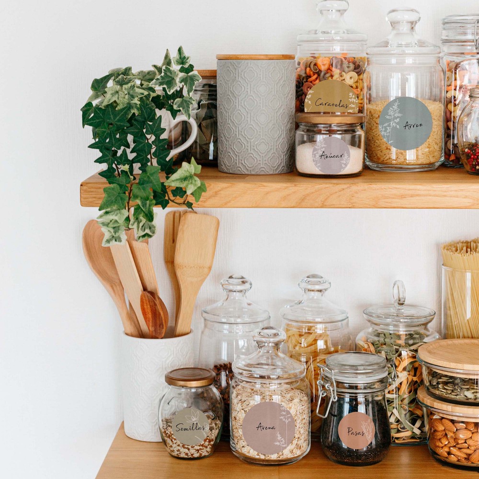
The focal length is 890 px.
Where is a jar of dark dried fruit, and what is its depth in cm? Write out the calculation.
Pixel: (229, 335)
Edges: (222, 439), (239, 276)
Apparent size = sqrt((239 - 222)^2 + (439 - 276)^2) = 164 px
Real size: about 22.8 cm
Depth = focal length * real size / apparent size = 890 * 22.8 / 164 = 123.7 cm
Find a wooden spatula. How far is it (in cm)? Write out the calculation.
Pixel: (193, 262)
Edges: (181, 335), (201, 214)
Apparent size = sqrt((201 - 181)^2 + (335 - 214)^2) = 123 px
Real size: about 16.8 cm
Depth = focal length * real size / apparent size = 890 * 16.8 / 123 = 121.6 cm
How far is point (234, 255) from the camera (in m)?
1.30
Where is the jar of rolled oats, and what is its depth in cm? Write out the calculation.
Pixel: (269, 404)
Edges: (267, 326), (271, 463)
Apparent size = sqrt((271 - 267)^2 + (463 - 326)^2) = 137 px
Real size: about 17.7 cm
Depth = focal length * real size / apparent size = 890 * 17.7 / 137 = 115.0 cm
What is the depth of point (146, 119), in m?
1.07
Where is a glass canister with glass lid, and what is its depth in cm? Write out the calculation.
Pixel: (400, 359)
Edges: (394, 282), (409, 444)
Apparent size = sqrt((409 - 394)^2 + (444 - 282)^2) = 163 px
Real size: about 22.2 cm
Depth = focal length * real size / apparent size = 890 * 22.2 / 163 = 121.2 cm
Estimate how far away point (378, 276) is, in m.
1.29
